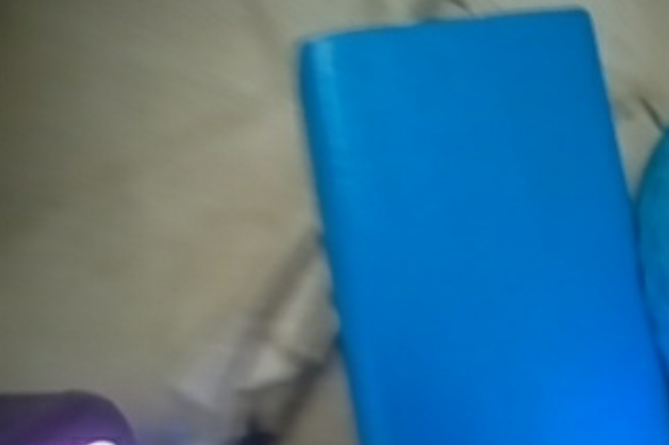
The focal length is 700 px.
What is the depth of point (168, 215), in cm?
8.2
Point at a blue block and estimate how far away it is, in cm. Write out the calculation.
Position in the image: (470, 179)
Opposite edges: (349, 372), (644, 320)
Size in the image = sqrt((644 - 349)^2 + (372 - 320)^2) = 300 px
Physical size: about 2.8 cm
Depth = focal length * physical size / size in the image = 700 * 2.8 / 300 = 6.5 cm
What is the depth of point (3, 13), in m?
0.09
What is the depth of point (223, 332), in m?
0.08
